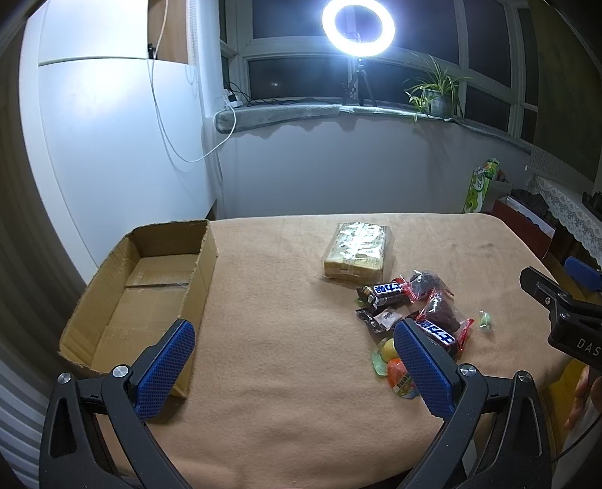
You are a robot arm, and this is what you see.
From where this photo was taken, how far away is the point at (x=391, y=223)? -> The estimated depth of the point at (x=391, y=223) from the camera is 17.5 inches.
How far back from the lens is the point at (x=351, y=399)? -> The point at (x=351, y=399) is at a depth of 7.5 inches.
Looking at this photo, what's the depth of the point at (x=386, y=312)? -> The point at (x=386, y=312) sits 10.2 inches from the camera.
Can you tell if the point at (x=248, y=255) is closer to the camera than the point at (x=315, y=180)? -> Yes.
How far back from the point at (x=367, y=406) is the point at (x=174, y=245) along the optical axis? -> Depth-wise, the point at (x=174, y=245) exceeds the point at (x=367, y=406) by 7.2 inches.
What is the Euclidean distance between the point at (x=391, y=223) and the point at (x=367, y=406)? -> The point at (x=367, y=406) lies at a distance from the point at (x=391, y=223) of about 13.7 inches.
